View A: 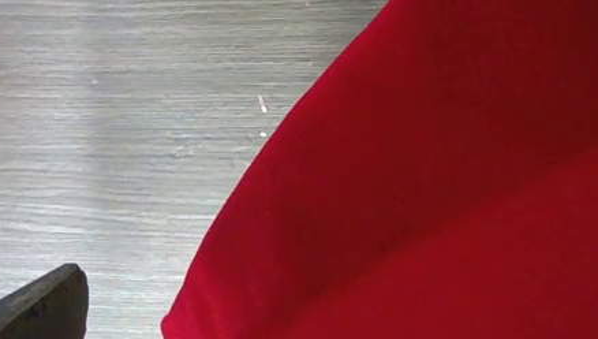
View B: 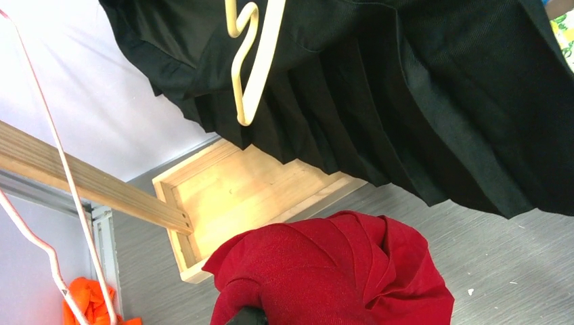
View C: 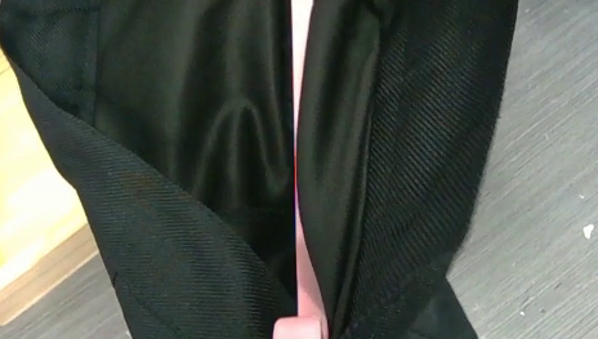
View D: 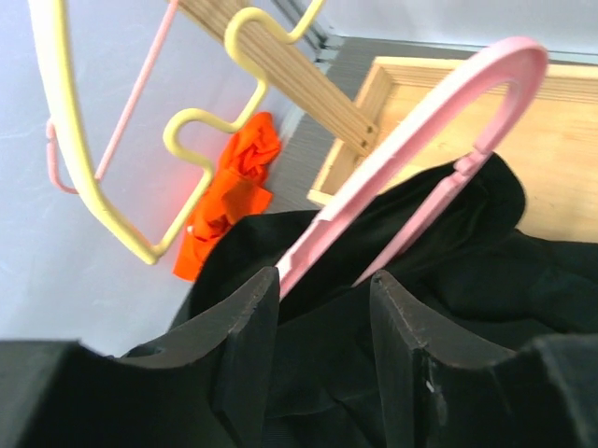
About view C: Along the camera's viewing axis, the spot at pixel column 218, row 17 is 10 in out.
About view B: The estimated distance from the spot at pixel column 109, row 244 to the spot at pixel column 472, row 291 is 25 in.
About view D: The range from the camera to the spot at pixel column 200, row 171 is 29 in.
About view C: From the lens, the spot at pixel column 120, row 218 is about 8 in away.
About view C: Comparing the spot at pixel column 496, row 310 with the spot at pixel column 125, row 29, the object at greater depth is the spot at pixel column 496, row 310.
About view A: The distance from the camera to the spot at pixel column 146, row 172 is 14 in.
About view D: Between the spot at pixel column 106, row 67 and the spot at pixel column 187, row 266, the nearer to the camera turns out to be the spot at pixel column 106, row 67.
